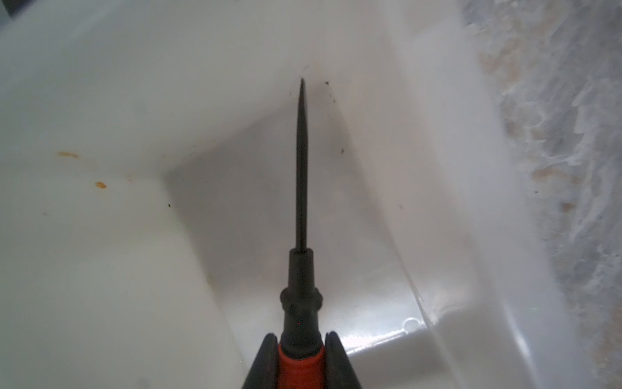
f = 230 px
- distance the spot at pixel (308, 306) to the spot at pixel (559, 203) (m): 0.118
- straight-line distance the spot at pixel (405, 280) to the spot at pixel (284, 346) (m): 0.066
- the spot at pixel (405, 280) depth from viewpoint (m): 0.113
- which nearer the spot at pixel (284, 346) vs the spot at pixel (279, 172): spot at pixel (284, 346)
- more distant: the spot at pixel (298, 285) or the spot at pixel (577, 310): spot at pixel (577, 310)
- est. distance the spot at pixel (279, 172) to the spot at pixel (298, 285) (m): 0.052
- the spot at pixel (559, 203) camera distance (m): 0.105
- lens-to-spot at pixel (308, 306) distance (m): 0.080
